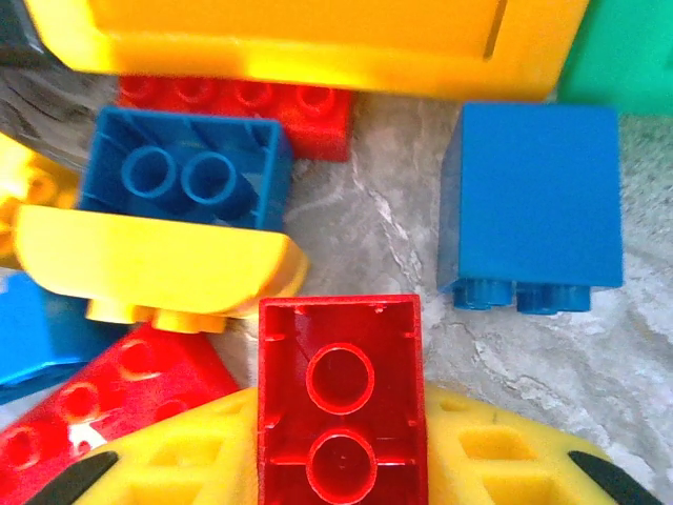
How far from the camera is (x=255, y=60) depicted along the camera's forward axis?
9.5 centimetres

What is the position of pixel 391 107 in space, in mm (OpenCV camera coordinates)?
(16, -44, 124)

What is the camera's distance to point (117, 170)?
10.7 cm

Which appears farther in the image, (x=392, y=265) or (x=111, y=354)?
(x=392, y=265)

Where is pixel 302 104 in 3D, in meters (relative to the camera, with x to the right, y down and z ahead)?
(-0.009, -0.036, 0.100)

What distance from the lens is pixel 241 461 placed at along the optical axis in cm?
6.9

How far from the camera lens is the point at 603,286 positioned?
7.9 centimetres

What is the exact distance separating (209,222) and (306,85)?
0.044m

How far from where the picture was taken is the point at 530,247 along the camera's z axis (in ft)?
0.266

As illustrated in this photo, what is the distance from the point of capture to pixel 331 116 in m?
0.104

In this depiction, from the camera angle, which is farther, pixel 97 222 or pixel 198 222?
pixel 198 222

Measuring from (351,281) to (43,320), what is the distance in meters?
0.073

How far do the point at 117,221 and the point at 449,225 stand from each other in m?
0.075

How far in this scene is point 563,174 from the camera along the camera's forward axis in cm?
8.3

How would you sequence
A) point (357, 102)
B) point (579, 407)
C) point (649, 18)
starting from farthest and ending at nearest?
point (357, 102) → point (579, 407) → point (649, 18)

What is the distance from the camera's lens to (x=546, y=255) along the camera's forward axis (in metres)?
0.081
